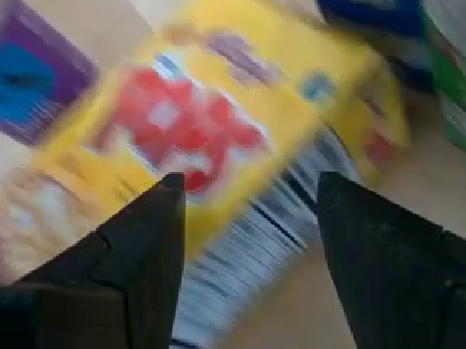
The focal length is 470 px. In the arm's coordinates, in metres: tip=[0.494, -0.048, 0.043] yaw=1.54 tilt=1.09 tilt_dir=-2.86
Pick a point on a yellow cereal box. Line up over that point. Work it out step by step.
Yellow cereal box: at (250, 104)
Going straight down, the gripper lands at: (264, 201)
Gap right in the image ≈ 0.001 m
Gap up in the image ≈ 0.026 m
Image right, in the arm's axes = (cos(yaw), sin(yaw)) = (cos(1.54), sin(1.54)) = (0.031, 1.000)
Image up, in the arm's axes = (-sin(yaw), cos(yaw)) = (-1.000, 0.031)
Move = gap right × image right + gap up × image up = 0.001 × (0.031, 1.000) + 0.026 × (-1.000, 0.031) = (-0.026, 0.002) m
Target = tip + move = (0.494, -0.048) + (-0.026, 0.002) = (0.468, -0.046) m
Length of the move = √((-0.026)² + 0.002²) = 0.026 m
Lined up before moving (within 0.02 m)? 0.026 ≥ 0.02, so no
